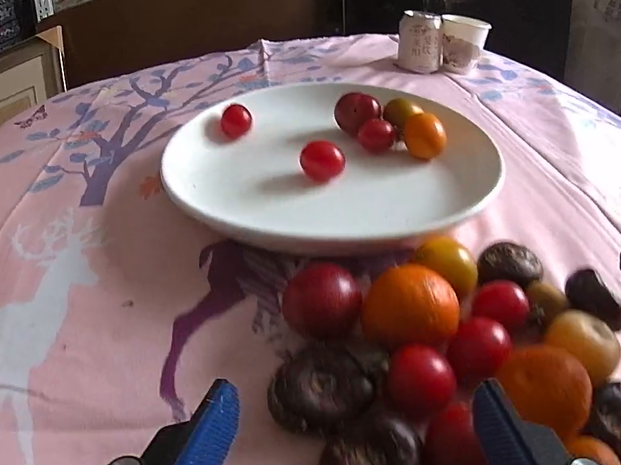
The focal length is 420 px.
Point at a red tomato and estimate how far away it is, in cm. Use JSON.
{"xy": [422, 384], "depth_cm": 16.5}
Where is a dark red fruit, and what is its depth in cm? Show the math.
Location: (321, 299)
Edges: (284, 291), (359, 310)
Size in pixels = sqrt((359 - 284)^2 + (310 - 291)^2) = 77 px
Physical size: about 3.6 cm
Distance = focal length * physical size / size in pixels = 420 * 3.6 / 77 = 19.6 cm
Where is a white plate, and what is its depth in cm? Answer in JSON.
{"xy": [246, 187], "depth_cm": 29.6}
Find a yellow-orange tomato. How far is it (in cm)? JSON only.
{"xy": [422, 132], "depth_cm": 31.3}
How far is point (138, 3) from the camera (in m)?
0.873
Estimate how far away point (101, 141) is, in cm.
37.8
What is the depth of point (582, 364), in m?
0.166
